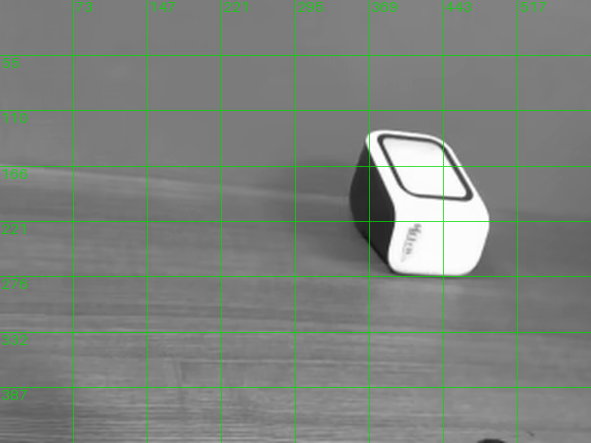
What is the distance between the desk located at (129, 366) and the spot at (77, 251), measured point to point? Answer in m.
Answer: Looks like 0.138 m.
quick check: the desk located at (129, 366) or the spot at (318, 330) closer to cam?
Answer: It looks like the desk located at (129, 366) is nearer.
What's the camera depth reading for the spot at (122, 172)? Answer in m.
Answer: Depth: 0.612 m.
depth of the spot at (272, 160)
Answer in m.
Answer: It's 0.652 m away.
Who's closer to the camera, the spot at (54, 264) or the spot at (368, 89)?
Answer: the spot at (54, 264)
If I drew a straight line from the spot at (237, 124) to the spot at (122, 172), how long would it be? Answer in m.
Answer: That's roughly 0.124 m.
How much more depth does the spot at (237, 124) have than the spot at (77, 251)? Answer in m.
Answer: The spot at (237, 124) is 0.158 m farther back.
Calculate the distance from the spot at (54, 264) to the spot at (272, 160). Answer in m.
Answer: About 0.277 m apart.
